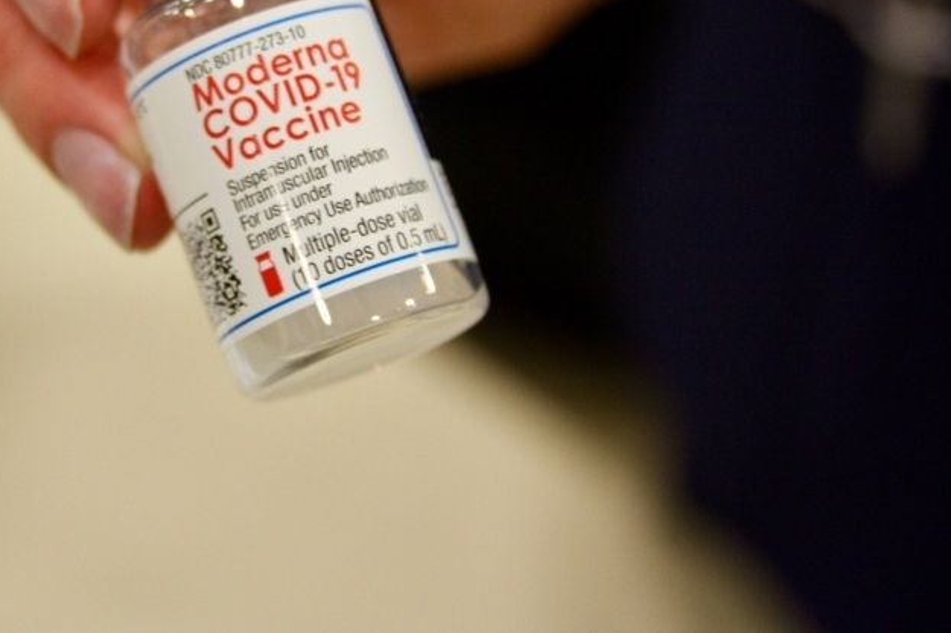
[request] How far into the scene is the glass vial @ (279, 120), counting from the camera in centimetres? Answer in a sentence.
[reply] It's about 15.4 cm away.
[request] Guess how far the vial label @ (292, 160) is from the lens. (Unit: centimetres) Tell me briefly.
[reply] 15.4 cm or so.
